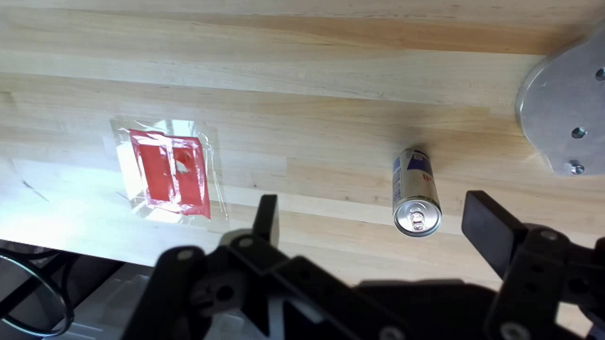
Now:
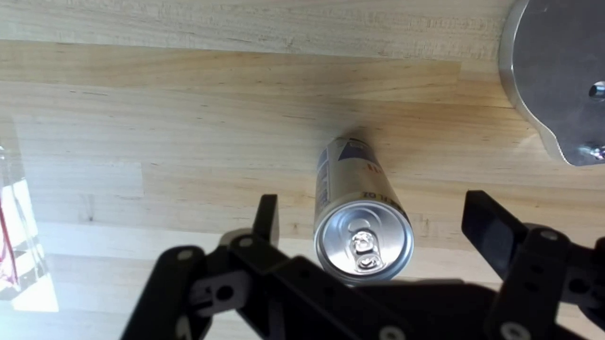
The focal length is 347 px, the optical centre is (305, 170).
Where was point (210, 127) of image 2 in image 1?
[329, 139]
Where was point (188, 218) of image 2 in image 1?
[311, 189]
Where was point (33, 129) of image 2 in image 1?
[228, 135]
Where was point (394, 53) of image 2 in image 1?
[446, 102]
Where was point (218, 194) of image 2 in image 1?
[330, 177]
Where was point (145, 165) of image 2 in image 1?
[289, 158]
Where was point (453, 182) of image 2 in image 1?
[481, 179]
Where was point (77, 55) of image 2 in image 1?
[256, 97]
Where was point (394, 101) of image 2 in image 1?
[445, 129]
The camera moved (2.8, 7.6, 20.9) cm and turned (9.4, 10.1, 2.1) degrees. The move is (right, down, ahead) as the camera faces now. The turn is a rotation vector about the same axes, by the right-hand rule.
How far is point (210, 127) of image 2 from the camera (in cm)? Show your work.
Same point in image 1: (329, 139)
Lens distortion: small
With the camera's turn undone = (329, 139) rotated by (-9.4, -10.1, -2.1) degrees = (267, 196)
Parallax in y = 196 - 127 = 69 px
Pixels from centre = 196 - 170 = 26 px
Depth = (focal length * move down - pixels from centre * move ahead) / parallax = (347 * 7.6 - 26 * 20.9) / 69 = (2637.2 - 543.4) / 69 = 2093.8 / 69 = 30.3 cm
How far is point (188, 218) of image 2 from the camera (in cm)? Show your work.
Same point in image 1: (311, 189)
Lens distortion: small
With the camera's turn undone = (311, 189) rotated by (-9.4, -10.1, -2.1) degrees = (250, 249)
Parallax in x = 250 - 188 = 62 px
Pixels from centre = 250 - 305 = -55 px
Depth = (focal length * move right - pixels from centre * move ahead) / parallax = (347 * 2.8 - (-55) * 20.9) / 62 = (971.6 - (-1149.5)) / 62 = 2121.1 / 62 = 34.2 cm
